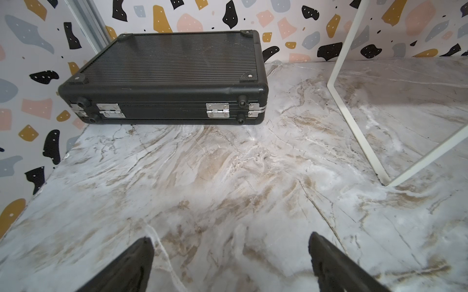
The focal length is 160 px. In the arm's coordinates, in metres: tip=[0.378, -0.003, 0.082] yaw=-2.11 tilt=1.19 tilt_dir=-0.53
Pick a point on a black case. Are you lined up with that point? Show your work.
Black case: at (194, 77)
Spot straight below the gripper: (233, 266)
Offset right in the image: about -0.052 m
Offset up in the image: about 0.201 m
Image right, in the arm's axes = (cos(yaw), sin(yaw)) = (cos(-2.11), sin(-2.11)) = (-0.513, -0.858)
Image up, in the arm's axes = (-sin(yaw), cos(yaw)) = (0.858, -0.513)
Move = offset right * image right + offset up * image up = -0.052 * (-0.513, -0.858) + 0.201 * (0.858, -0.513) = (0.199, -0.058) m
Target = tip + move = (0.378, -0.003) + (0.199, -0.058) = (0.577, -0.061) m
Distance to move = sqrt(0.199^2 + (-0.058)^2) = 0.207 m
Lined up (within 0.02 m)? 0.207 >= 0.02, so no
